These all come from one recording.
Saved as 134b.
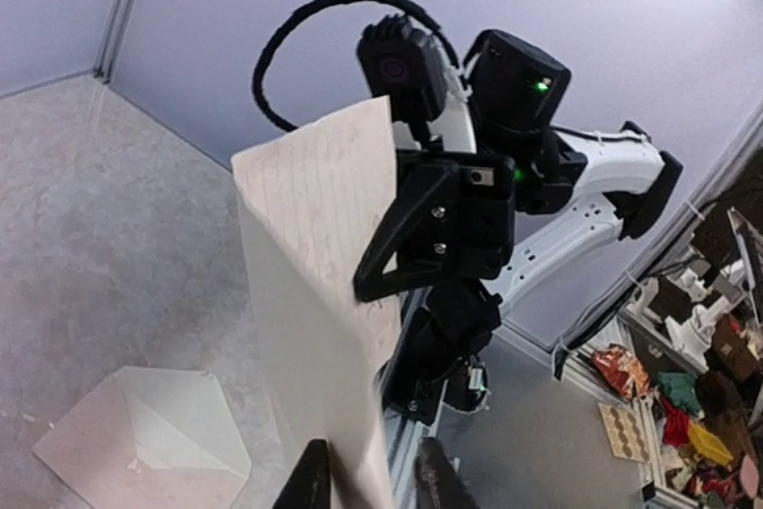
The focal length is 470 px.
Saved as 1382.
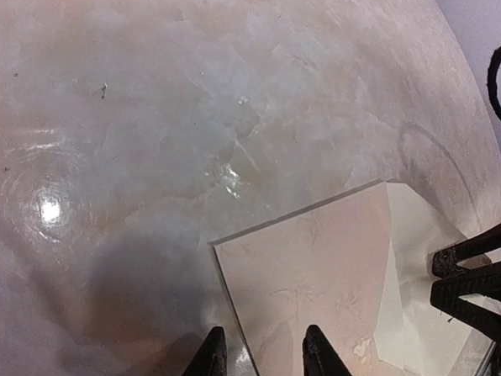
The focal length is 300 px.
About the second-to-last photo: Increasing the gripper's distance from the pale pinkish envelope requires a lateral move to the right.
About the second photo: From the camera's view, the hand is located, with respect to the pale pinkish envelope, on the left.
